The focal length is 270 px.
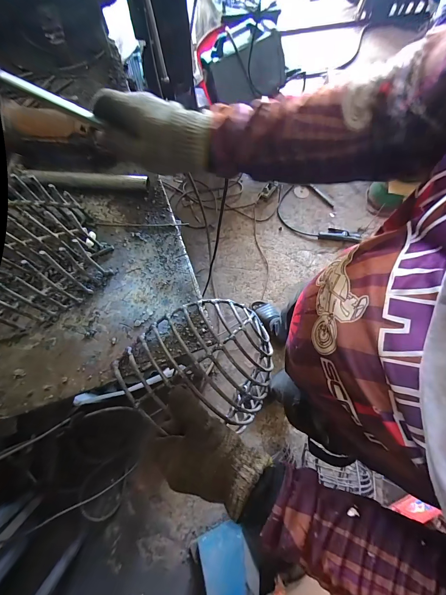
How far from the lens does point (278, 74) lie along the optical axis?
1301mm

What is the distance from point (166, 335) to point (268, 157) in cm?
25.4

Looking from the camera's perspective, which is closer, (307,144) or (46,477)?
(307,144)

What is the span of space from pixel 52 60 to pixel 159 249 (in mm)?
490

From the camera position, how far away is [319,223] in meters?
1.494

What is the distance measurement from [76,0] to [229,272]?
101.8cm

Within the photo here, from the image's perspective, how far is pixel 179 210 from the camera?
1.441 metres

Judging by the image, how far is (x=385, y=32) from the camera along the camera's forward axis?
1.722 metres

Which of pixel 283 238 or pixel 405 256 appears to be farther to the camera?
pixel 283 238

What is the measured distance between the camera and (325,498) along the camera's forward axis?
26.9 cm

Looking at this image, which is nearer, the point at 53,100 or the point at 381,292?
the point at 381,292

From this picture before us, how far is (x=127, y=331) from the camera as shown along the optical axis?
0.358m

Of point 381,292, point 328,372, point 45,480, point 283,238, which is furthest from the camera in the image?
point 283,238

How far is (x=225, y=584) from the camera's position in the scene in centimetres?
78.0

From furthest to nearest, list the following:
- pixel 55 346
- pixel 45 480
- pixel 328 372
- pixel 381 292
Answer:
pixel 45 480
pixel 55 346
pixel 328 372
pixel 381 292

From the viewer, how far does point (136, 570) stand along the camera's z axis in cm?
95.7

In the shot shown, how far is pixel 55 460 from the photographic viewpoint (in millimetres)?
998

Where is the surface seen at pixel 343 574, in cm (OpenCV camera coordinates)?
(10.5, 24.0, 23.0)

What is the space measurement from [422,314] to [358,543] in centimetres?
21.3

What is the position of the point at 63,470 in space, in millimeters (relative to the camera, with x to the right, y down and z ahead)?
(-603, 652, 1003)

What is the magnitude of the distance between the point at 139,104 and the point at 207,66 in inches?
50.98

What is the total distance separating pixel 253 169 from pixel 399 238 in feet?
0.600

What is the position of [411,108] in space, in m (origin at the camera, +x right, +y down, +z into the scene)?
(0.164, -0.164, 0.230)
